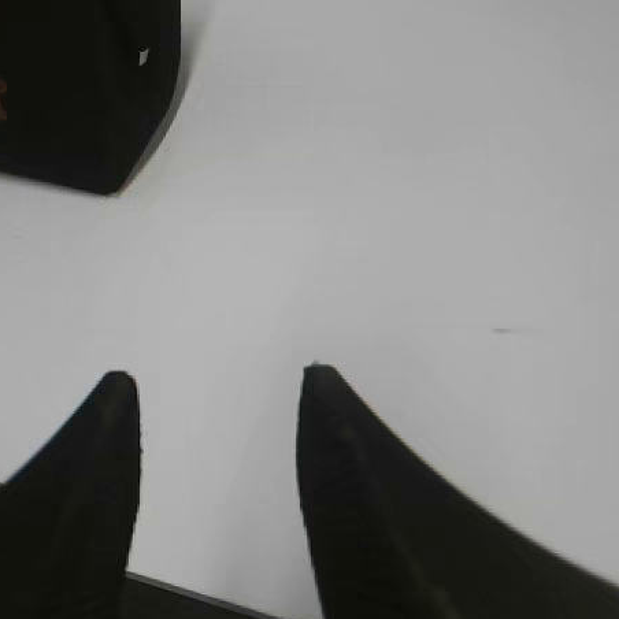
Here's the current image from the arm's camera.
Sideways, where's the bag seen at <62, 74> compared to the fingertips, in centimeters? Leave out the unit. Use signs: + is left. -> 8
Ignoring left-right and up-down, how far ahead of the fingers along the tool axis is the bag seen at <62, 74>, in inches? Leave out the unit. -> 12
